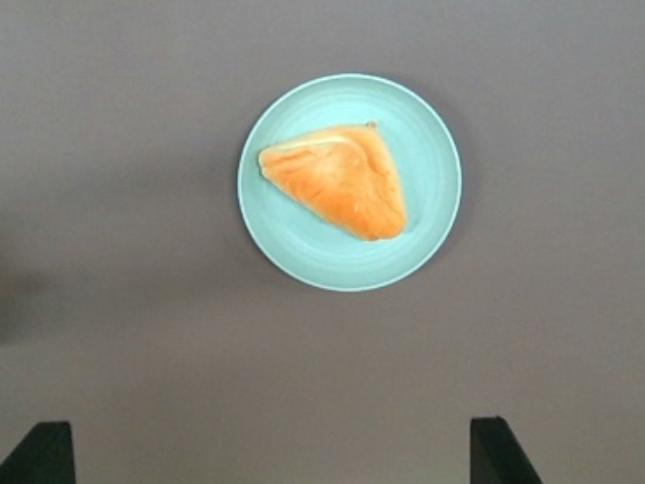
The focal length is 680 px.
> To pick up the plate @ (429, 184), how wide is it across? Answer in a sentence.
The plate @ (429, 184) has a width of 20.1 cm.
